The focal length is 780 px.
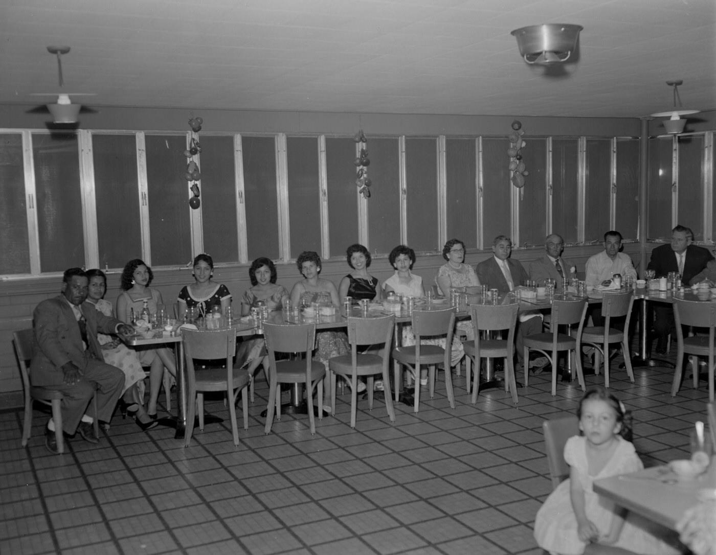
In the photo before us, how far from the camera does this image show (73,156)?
8.17m

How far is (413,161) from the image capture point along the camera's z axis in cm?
1016

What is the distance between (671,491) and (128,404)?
518cm

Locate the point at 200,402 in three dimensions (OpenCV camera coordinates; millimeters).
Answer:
(-1343, 1064, 6641)

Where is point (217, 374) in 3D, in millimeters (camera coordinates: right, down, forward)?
(-1166, 806, 6457)

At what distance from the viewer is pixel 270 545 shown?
4.43m

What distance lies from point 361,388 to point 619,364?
10.3ft

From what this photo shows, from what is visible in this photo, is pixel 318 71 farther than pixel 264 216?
No

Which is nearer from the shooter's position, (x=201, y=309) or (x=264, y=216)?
(x=201, y=309)

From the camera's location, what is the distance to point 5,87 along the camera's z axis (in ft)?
22.4

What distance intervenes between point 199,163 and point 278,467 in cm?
431

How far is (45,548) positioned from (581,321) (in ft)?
17.2

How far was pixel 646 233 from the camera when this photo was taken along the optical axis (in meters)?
11.8

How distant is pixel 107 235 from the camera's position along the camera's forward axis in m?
8.39

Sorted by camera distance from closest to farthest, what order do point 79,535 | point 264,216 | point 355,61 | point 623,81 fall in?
point 79,535 < point 355,61 < point 623,81 < point 264,216

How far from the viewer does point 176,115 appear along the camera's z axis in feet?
28.3

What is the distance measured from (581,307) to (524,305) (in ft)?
1.77

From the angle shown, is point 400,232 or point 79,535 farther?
point 400,232

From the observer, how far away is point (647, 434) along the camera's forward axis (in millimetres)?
6207

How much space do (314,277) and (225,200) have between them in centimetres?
174

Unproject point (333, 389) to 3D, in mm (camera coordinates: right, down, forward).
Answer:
(-222, 1019, 7117)

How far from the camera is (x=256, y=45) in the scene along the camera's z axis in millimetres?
5461

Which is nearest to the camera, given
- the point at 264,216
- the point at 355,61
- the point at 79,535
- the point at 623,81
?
the point at 79,535
